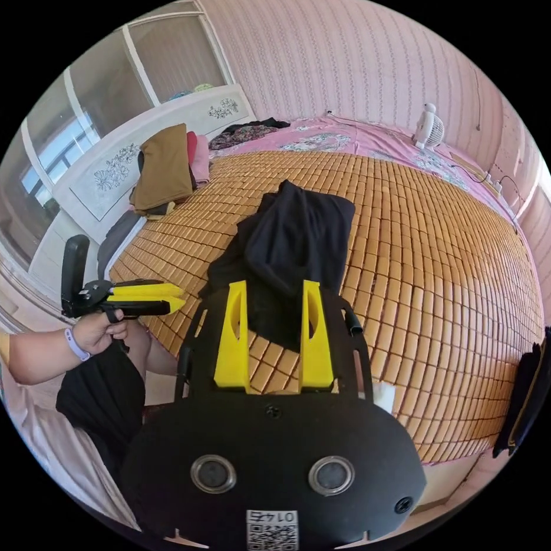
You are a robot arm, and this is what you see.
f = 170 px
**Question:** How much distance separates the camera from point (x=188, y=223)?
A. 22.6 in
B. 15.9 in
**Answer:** B.

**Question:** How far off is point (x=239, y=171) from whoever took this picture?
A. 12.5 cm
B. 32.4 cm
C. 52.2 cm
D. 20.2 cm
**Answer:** C.

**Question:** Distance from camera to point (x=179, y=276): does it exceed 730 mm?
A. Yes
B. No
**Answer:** B.

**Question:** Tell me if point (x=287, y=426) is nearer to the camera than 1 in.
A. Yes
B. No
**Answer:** B.

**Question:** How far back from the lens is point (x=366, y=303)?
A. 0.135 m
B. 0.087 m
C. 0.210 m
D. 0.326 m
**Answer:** C.

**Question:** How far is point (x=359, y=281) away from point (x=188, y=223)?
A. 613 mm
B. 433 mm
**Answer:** B.

